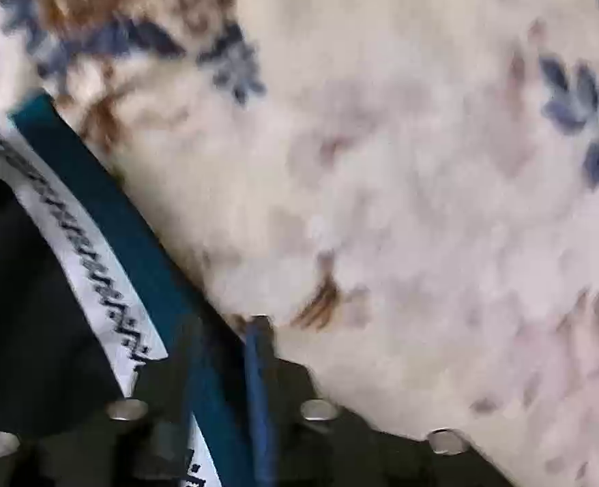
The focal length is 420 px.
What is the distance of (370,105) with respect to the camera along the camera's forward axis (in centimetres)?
18.9

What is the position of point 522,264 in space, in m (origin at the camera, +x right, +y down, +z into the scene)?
(0.117, 0.012, 0.196)

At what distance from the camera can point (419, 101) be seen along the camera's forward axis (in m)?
0.190

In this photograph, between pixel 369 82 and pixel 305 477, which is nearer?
pixel 305 477

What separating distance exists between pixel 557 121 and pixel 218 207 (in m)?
0.190

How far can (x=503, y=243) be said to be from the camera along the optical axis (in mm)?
195

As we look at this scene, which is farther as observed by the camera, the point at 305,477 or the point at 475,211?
the point at 475,211

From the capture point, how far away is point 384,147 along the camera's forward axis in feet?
0.627

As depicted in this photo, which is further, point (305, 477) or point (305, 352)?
point (305, 352)

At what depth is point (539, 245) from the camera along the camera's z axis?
0.646 feet

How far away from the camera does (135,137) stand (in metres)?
0.189

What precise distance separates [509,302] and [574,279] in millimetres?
50

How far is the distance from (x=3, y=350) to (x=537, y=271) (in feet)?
0.894

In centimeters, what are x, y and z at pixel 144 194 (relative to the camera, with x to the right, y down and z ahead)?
(-7.3, -2.3, 18.9)

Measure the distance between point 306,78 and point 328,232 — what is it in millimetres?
73

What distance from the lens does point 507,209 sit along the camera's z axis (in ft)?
0.640

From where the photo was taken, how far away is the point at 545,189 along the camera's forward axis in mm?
196
